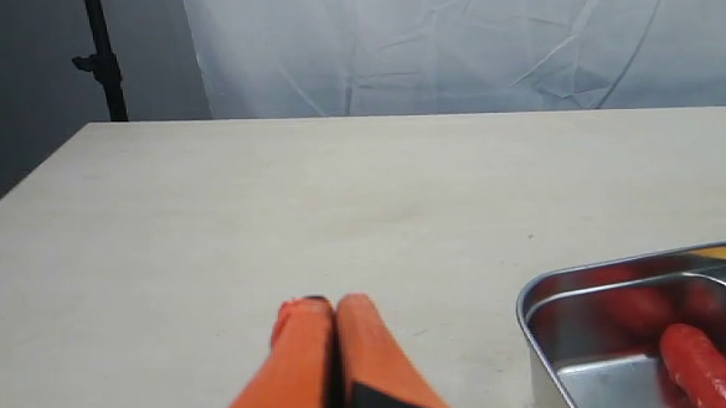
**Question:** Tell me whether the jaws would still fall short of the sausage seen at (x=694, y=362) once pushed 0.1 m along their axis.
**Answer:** Yes

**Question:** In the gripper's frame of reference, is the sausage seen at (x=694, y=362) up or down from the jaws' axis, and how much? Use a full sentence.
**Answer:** In gripper coordinates, the vertical correction needed to align with the sausage seen at (x=694, y=362) is 133 mm down.

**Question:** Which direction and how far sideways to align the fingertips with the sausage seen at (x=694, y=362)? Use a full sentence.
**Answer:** The side-to-side move that centers the gripper on the sausage seen at (x=694, y=362) is 192 mm right.

